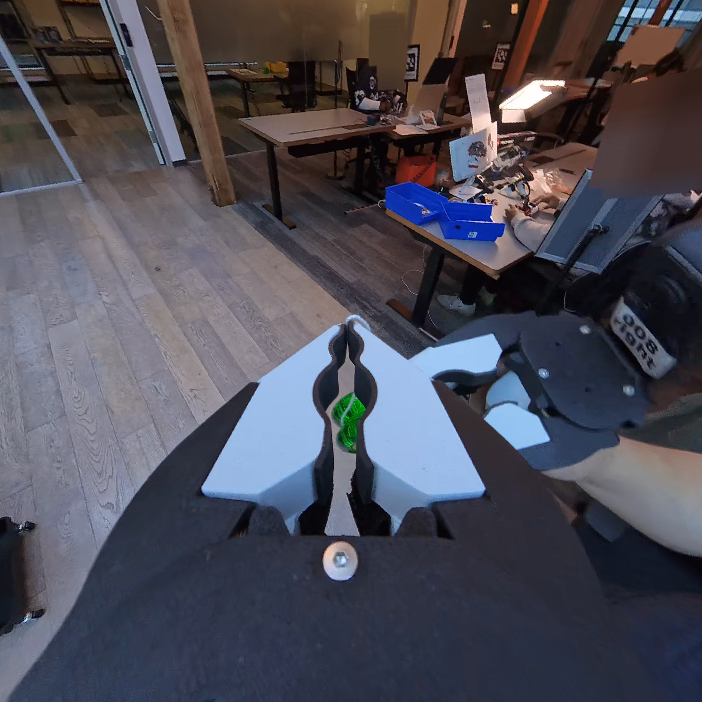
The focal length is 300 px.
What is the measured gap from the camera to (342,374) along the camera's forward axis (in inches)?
69.72

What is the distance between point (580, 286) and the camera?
1.491 meters

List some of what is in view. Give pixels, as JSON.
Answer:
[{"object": "string", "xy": [358, 319]}]

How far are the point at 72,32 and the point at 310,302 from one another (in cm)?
705.4

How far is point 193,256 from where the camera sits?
2474 millimetres

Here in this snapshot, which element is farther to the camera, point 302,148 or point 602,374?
point 302,148

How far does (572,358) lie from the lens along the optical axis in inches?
6.95

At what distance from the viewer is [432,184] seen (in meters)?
3.794

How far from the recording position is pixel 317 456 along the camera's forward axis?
0.072 metres

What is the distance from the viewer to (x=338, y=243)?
9.029 feet

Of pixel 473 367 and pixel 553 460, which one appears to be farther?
pixel 473 367

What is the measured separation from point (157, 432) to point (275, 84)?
5.450 metres

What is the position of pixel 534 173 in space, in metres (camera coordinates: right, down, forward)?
(1.245, -1.207, 2.047)

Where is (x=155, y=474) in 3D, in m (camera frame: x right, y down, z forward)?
(-0.045, 0.028, 0.068)

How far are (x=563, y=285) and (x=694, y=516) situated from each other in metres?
1.591

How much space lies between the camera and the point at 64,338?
182.3 centimetres

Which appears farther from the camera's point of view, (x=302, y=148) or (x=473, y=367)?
(x=302, y=148)

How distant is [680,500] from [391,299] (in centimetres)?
204.7
